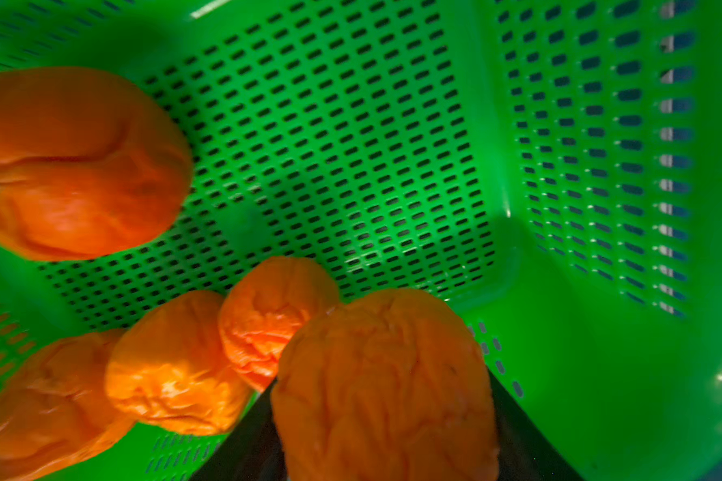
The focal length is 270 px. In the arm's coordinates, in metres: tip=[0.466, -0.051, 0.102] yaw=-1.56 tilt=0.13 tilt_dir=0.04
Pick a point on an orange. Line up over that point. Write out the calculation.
Orange: at (383, 401)
Going straight down, the gripper lands at: (379, 269)
Offset right in the image ≈ 0.001 m
Offset up in the image ≈ 0.023 m, after correcting for the viewing angle (in raw pixels, the point is below the landing spot)
Image right, in the arm's axes = (cos(yaw), sin(yaw)) = (cos(-1.56), sin(-1.56)) = (0.011, -1.000)
Image up, in the arm's axes = (-sin(yaw), cos(yaw)) = (1.000, 0.011)
Move = offset right * image right + offset up * image up = 0.001 * (0.011, -1.000) + 0.023 * (1.000, 0.011) = (0.023, -0.001) m
Goal = tip + move = (0.466, -0.051) + (0.023, -0.001) = (0.489, -0.052) m
Length of the move = sqrt(0.023^2 + (-0.001)^2) = 0.023 m
Already lined up (within 0.02 m)? 0.023 >= 0.02, so no
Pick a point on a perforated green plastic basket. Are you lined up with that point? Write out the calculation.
Perforated green plastic basket: at (507, 156)
Going straight down, the gripper lands at: (379, 269)
Offset right in the image ≈ 0.069 m
Offset up in the image ≈ 0.066 m
Image right, in the arm's axes = (cos(yaw), sin(yaw)) = (cos(-1.56), sin(-1.56)) = (0.011, -1.000)
Image up, in the arm's axes = (-sin(yaw), cos(yaw)) = (1.000, 0.011)
Move = offset right * image right + offset up * image up = 0.069 * (0.011, -1.000) + 0.066 * (1.000, 0.011) = (0.067, -0.068) m
Goal = tip + move = (0.466, -0.051) + (0.067, -0.068) = (0.533, -0.119) m
Length of the move = sqrt(0.067^2 + (-0.068)^2) = 0.095 m
Lined up (within 0.02 m)? 0.095 >= 0.02, so no
